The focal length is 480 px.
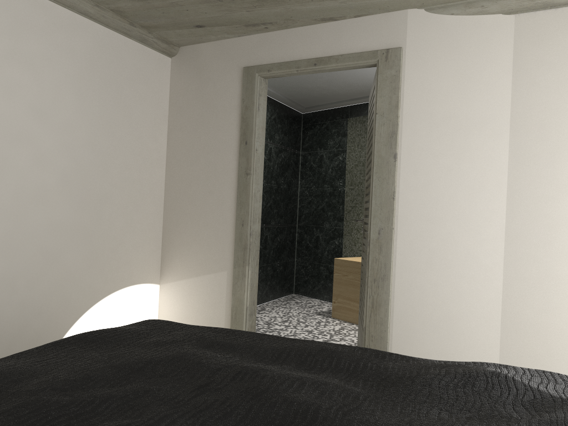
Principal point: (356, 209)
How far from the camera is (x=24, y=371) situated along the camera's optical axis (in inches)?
55.2

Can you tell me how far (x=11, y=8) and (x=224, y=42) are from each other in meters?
1.60

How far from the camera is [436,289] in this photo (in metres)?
3.40

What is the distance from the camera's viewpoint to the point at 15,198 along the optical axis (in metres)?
3.26

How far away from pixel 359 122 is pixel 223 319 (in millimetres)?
3453

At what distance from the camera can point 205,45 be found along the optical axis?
14.6 ft

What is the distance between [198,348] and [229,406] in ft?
1.88

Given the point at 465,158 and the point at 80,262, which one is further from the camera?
the point at 80,262

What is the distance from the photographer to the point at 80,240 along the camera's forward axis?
377 cm

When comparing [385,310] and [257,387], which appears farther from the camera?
[385,310]

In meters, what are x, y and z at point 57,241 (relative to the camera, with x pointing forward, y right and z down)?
(3.57, -2.21, 0.23)

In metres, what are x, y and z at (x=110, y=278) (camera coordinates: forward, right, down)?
(4.06, -2.06, 0.58)

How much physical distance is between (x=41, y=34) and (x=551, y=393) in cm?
383

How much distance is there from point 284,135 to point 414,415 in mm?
6074

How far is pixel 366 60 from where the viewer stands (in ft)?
11.9

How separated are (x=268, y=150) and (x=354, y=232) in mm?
1611

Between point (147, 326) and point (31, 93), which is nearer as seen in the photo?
point (147, 326)

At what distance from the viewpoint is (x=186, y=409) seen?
3.94 ft

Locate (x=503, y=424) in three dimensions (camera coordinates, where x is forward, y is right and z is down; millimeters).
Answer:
(1213, 366, 537)

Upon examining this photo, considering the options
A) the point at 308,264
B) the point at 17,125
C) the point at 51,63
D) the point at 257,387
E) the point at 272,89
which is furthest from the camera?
the point at 308,264

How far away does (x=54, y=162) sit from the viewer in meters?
3.52

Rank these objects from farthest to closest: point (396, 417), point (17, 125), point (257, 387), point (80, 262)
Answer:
point (80, 262) → point (17, 125) → point (257, 387) → point (396, 417)

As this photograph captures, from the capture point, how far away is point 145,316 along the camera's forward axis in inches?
176
